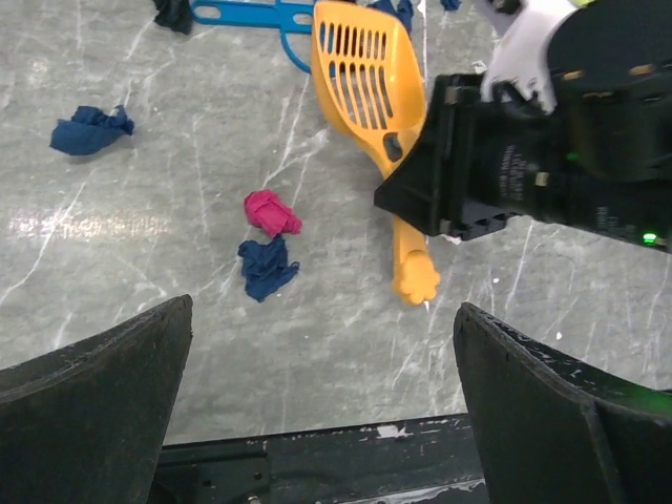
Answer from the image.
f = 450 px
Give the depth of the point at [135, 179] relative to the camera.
35.8 cm.

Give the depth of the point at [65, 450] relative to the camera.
8.3 cm.

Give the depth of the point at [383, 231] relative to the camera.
43.4 cm.

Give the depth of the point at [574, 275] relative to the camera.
52.0 cm.

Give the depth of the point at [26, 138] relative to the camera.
33.3 cm.

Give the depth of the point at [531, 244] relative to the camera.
50.0 cm.

